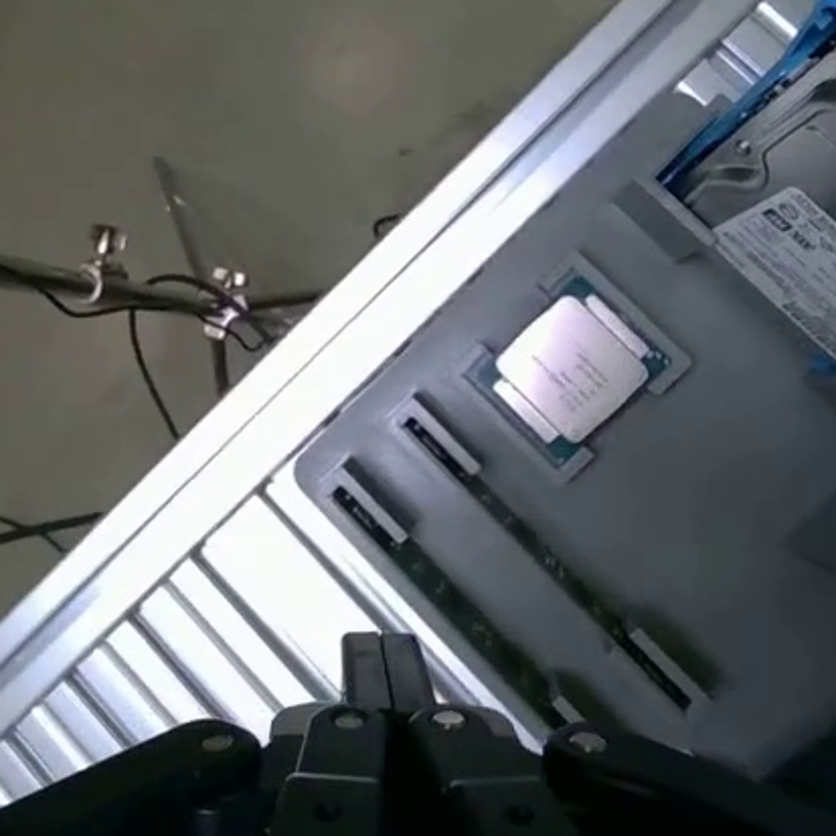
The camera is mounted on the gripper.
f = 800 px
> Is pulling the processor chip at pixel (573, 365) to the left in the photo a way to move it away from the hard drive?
Yes.
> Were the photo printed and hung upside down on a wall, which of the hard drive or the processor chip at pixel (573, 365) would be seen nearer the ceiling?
The processor chip.
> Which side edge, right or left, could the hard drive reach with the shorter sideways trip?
Right.
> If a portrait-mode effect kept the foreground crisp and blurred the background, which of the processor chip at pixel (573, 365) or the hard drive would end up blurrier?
The processor chip.
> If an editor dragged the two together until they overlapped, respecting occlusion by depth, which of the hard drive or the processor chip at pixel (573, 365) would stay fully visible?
The hard drive.
